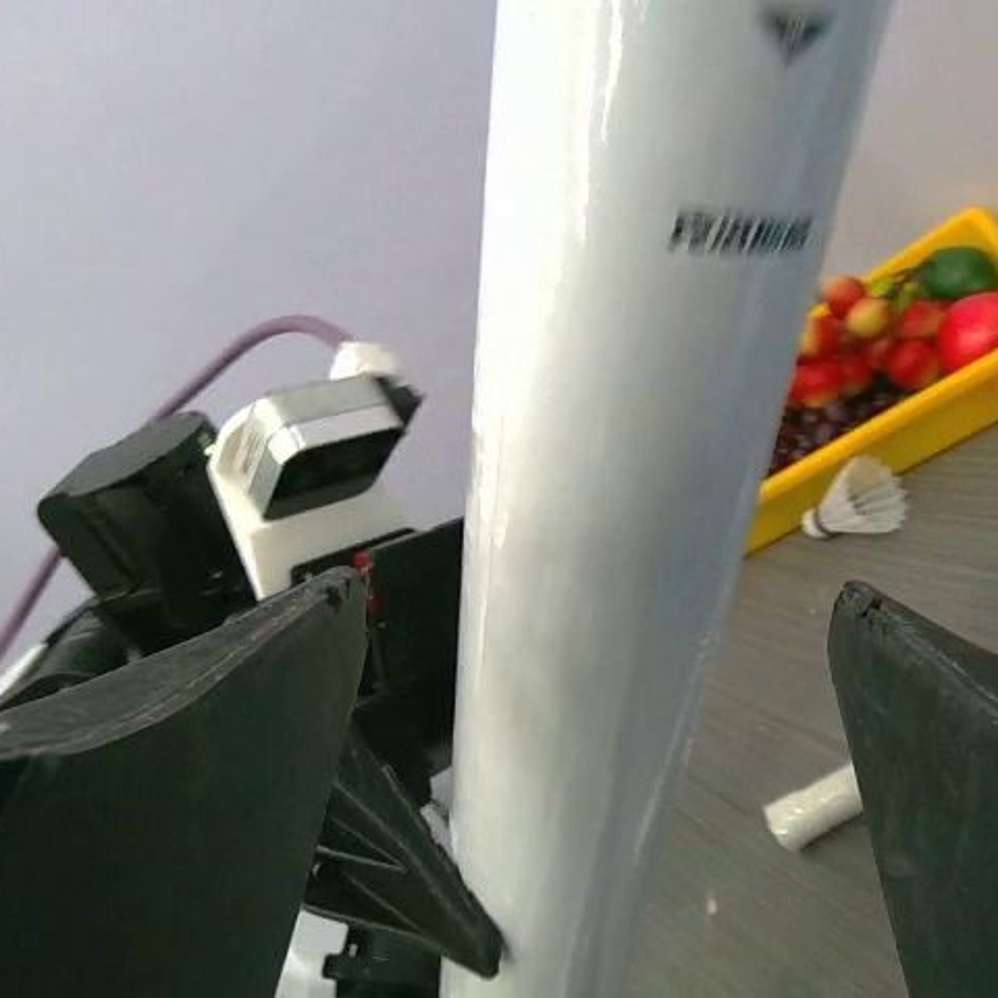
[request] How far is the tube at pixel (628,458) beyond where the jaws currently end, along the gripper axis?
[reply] 0.7 in
